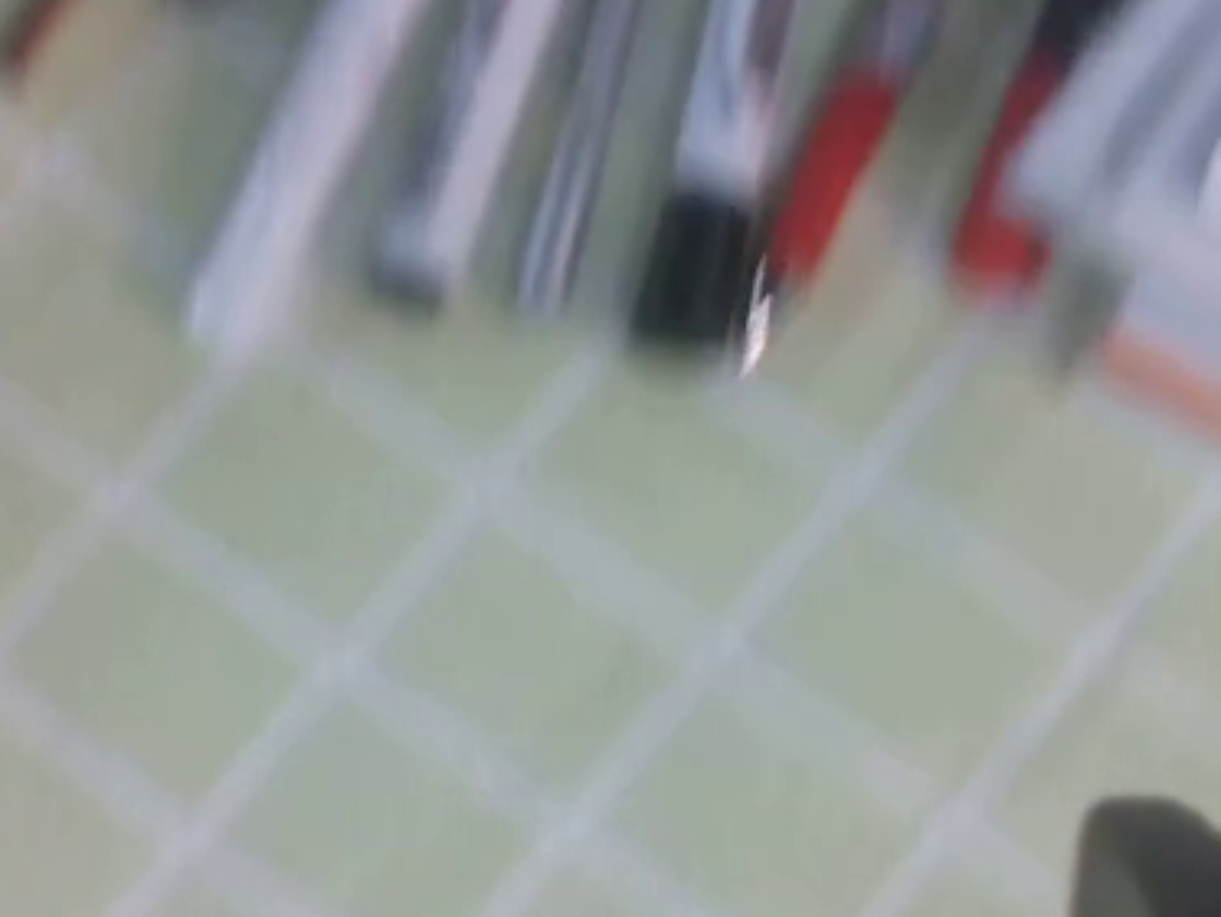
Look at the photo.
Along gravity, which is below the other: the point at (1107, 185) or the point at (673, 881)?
point at (673, 881)
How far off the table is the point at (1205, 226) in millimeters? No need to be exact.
54
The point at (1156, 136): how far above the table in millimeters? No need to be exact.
54
